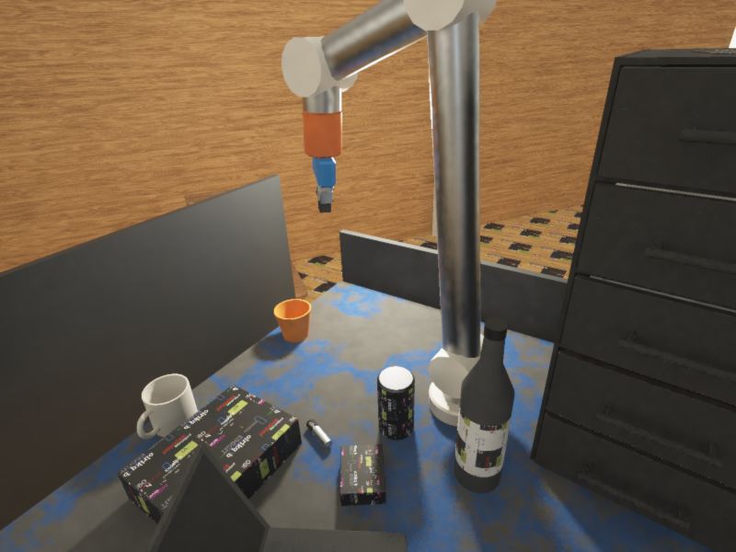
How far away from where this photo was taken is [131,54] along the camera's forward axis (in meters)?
2.351

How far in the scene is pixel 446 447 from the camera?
773mm

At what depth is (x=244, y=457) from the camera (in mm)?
692

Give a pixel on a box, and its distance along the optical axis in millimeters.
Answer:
[362, 475], 696 millimeters

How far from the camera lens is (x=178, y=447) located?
2.344ft

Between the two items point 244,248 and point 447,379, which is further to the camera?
point 244,248

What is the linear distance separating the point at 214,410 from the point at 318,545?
29.9cm

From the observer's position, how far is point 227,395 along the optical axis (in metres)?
0.817

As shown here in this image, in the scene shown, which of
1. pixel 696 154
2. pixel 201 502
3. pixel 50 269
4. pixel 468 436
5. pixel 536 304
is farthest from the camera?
pixel 536 304

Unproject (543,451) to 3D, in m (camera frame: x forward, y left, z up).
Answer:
(0.707, -0.285, -0.285)

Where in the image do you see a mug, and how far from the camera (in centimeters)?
(169, 410), 78.9 centimeters

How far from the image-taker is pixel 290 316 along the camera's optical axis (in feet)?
3.598

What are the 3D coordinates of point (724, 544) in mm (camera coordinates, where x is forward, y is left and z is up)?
(584, -480, -361)

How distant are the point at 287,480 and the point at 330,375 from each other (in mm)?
261

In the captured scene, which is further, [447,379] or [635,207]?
[447,379]

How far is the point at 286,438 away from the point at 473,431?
1.042 feet

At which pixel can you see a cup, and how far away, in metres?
(293,326), 1.026 metres

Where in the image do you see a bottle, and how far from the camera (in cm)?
[485, 415], 61.3 cm

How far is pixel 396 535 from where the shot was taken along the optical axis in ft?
2.057

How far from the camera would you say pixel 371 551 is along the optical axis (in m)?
0.609

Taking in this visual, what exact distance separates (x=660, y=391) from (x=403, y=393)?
36.5cm
